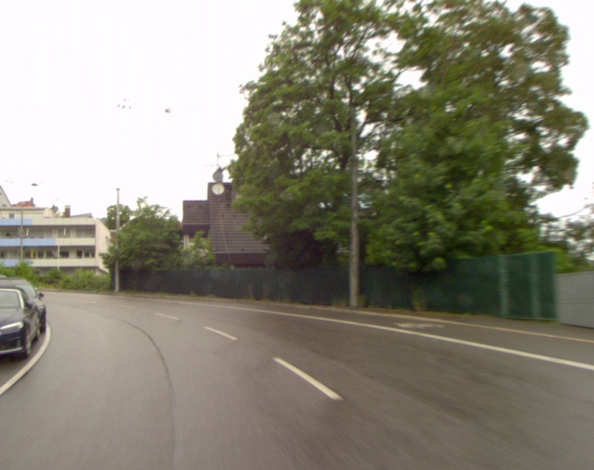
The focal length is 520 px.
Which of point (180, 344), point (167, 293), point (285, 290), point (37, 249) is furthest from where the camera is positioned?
point (37, 249)

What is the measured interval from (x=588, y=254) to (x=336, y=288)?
9.12 m

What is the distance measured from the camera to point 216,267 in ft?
111

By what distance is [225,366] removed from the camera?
9.01m

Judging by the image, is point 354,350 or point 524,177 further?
point 524,177

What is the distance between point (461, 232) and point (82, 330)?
13069mm

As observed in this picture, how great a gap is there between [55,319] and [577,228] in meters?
22.8

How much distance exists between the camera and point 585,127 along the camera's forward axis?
24.2m

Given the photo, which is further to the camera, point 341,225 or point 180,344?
point 341,225

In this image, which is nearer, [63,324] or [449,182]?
[63,324]

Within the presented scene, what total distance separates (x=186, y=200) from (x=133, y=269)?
22.6 ft

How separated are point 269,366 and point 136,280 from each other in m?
32.2

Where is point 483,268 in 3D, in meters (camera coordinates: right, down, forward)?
(5.21, 1.05, 16.39)

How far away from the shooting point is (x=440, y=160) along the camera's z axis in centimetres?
1898

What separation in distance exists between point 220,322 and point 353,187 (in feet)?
28.0

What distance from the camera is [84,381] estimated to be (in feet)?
25.4

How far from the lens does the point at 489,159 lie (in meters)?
17.9

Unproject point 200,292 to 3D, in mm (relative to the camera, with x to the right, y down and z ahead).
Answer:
(-6647, 3848, 33522)

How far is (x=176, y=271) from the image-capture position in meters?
35.8

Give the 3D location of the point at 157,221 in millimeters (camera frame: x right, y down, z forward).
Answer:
(-10894, -1026, 38219)

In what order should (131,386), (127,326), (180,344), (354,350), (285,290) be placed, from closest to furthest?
1. (131,386)
2. (354,350)
3. (180,344)
4. (127,326)
5. (285,290)

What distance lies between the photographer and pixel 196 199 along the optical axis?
3972cm

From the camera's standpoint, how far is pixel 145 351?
35.5ft
